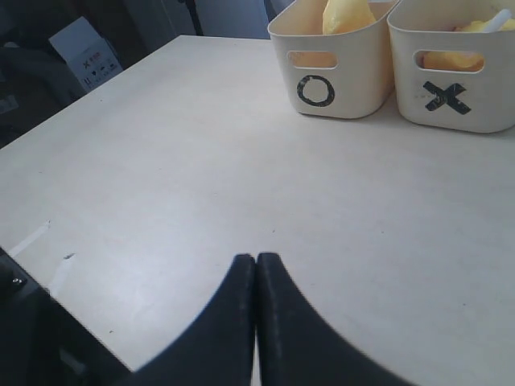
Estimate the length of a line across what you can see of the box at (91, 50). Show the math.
Actual size ≈ 20.4 cm
Opposite edges: (68, 67), (106, 40)
Size in pixels = √((106 - 68)² + (67 - 40)²) = 47 px
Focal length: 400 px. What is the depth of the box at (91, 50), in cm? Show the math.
Distance from the camera = focal length × actual size / size in pixels = 400 × 20.4 / 47 = 173.6 cm
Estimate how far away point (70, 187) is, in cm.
68.6
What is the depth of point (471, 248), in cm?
39.6
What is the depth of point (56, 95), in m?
1.87
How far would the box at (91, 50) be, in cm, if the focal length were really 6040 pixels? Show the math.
Distance from the camera = focal length × actual size / size in pixels = 6040 × 20.4 / 47 = 2621.6 cm
